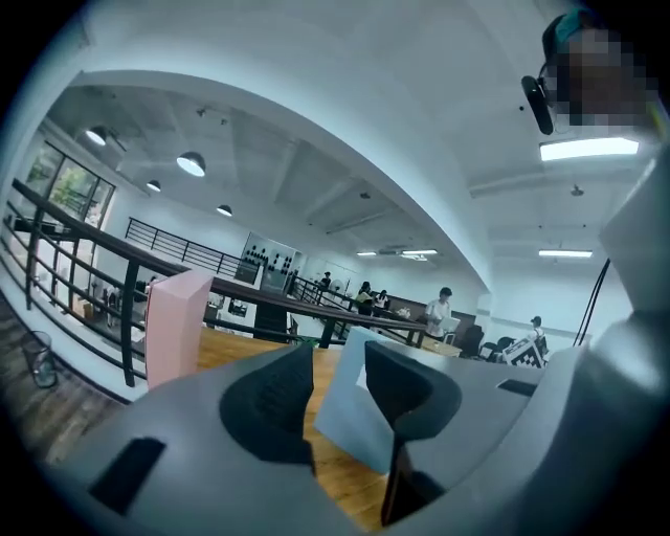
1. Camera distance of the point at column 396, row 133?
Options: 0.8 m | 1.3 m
1.3 m
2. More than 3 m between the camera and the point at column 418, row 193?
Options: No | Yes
No
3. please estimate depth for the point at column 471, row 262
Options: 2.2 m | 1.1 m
2.2 m
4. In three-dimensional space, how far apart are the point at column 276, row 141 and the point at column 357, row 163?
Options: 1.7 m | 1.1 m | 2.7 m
2.7 m
